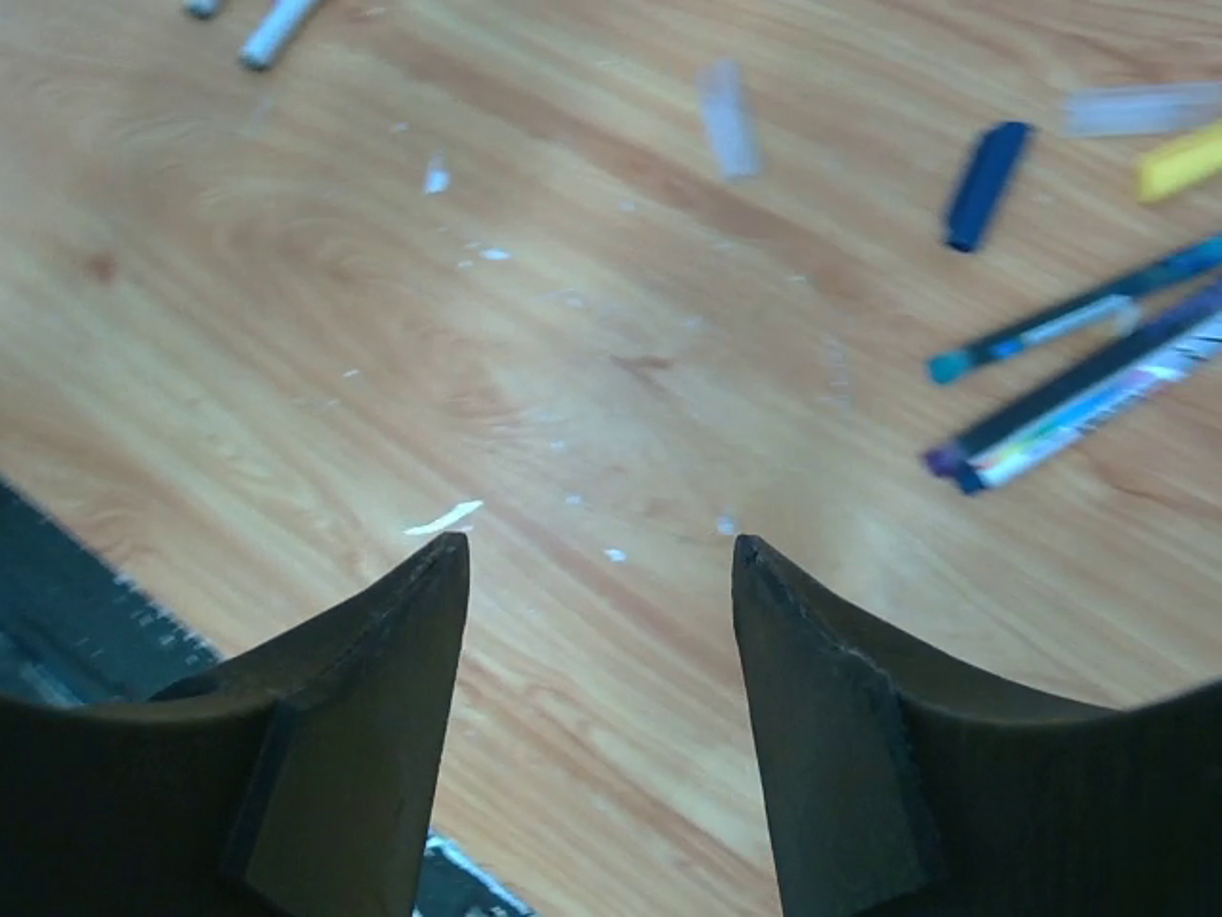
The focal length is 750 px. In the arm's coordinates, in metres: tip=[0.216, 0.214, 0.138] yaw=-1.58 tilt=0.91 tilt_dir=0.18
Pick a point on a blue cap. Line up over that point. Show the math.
Blue cap: pixel (999, 148)
Where the gripper would land: (670, 515)
Gap right in the picture ~ 0.109 m
Gap up in the picture ~ 0.120 m
Picture right, in the arm's axes = (cos(yaw), sin(yaw)) = (cos(-1.58), sin(-1.58)) = (-0.009, -1.000)
Picture up, in the arm's axes = (-sin(yaw), cos(yaw)) = (1.000, -0.009)
Move = gap right * picture right + gap up * picture up = 0.109 * (-0.009, -1.000) + 0.120 * (1.000, -0.009) = (0.119, -0.110) m
New position = tip + move = (0.216, 0.214) + (0.119, -0.110) = (0.335, 0.104) m
Distance to move = sqrt(0.119**2 + (-0.110)**2) = 0.162 m
Lined up to begin with (within 0.02 m)? 0.162 >= 0.02, so no
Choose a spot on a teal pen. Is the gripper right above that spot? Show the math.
Teal pen: pixel (1114, 297)
Where the gripper would land: (670, 515)
Gap right in the picture ~ 0.142 m
Gap up in the picture ~ 0.070 m
Picture right, in the arm's axes = (cos(yaw), sin(yaw)) = (cos(-1.58), sin(-1.58)) = (-0.009, -1.000)
Picture up, in the arm's axes = (-sin(yaw), cos(yaw)) = (1.000, -0.009)
Move = gap right * picture right + gap up * picture up = 0.142 * (-0.009, -1.000) + 0.070 * (1.000, -0.009) = (0.069, -0.143) m
New position = tip + move = (0.216, 0.214) + (0.069, -0.143) = (0.285, 0.071) m
Distance to move = sqrt(0.069**2 + (-0.143)**2) = 0.159 m
Lined up (within 0.02 m)? 0.159 >= 0.02, so no
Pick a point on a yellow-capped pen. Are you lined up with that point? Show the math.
Yellow-capped pen: pixel (1173, 167)
Where the gripper would land: (670, 515)
Gap right in the picture ~ 0.158 m
Gap up in the picture ~ 0.109 m
Picture right, in the arm's axes = (cos(yaw), sin(yaw)) = (cos(-1.58), sin(-1.58)) = (-0.009, -1.000)
Picture up, in the arm's axes = (-sin(yaw), cos(yaw)) = (1.000, -0.009)
Move = gap right * picture right + gap up * picture up = 0.158 * (-0.009, -1.000) + 0.109 * (1.000, -0.009) = (0.108, -0.159) m
New position = tip + move = (0.216, 0.214) + (0.108, -0.159) = (0.324, 0.055) m
Distance to move = sqrt(0.108**2 + (-0.159)**2) = 0.192 m
Lined up (within 0.02 m)? 0.192 >= 0.02, so no
